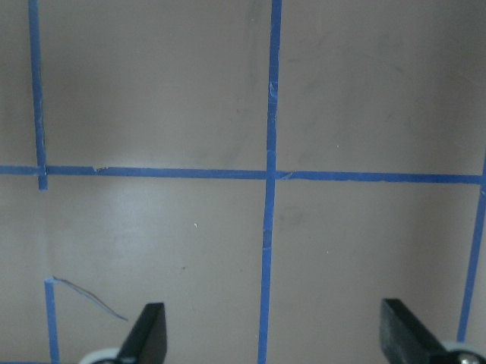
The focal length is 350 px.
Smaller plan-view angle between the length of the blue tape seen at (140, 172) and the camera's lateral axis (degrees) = 2
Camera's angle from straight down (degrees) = 10
